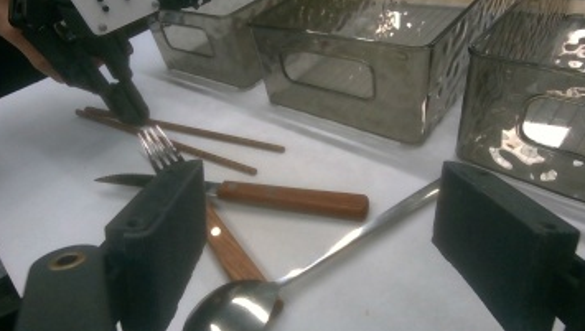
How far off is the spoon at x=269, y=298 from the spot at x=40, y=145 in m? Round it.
That's roughly 0.31 metres.

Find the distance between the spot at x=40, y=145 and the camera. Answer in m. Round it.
Its depth is about 0.35 metres.

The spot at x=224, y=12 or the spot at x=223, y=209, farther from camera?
The farther one is the spot at x=224, y=12.

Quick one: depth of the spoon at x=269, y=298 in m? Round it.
Depth: 0.18 metres.

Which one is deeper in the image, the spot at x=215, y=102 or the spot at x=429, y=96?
My answer is the spot at x=215, y=102.

